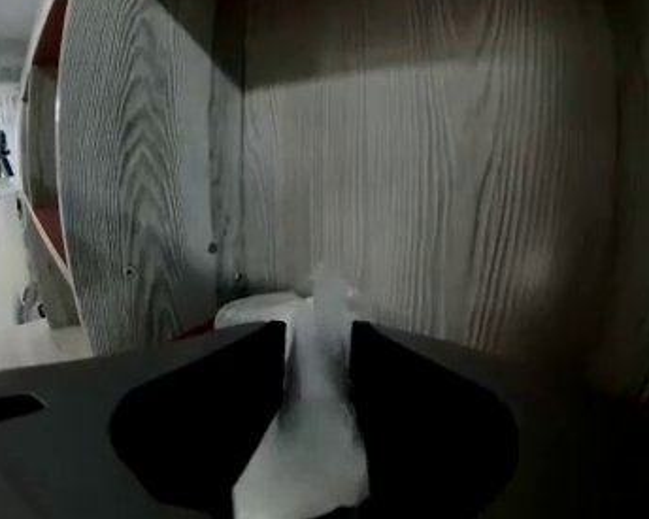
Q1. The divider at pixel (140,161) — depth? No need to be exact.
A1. Looking through the camera, the divider at pixel (140,161) is about 15 cm away.

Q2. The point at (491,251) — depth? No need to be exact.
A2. Looking through the camera, the point at (491,251) is about 14 cm away.

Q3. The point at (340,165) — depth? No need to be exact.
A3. Looking through the camera, the point at (340,165) is about 17 cm away.

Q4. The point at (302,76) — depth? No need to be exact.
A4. Looking through the camera, the point at (302,76) is about 16 cm away.

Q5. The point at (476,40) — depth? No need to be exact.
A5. Looking through the camera, the point at (476,40) is about 11 cm away.

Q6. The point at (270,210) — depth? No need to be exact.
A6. Looking through the camera, the point at (270,210) is about 21 cm away.

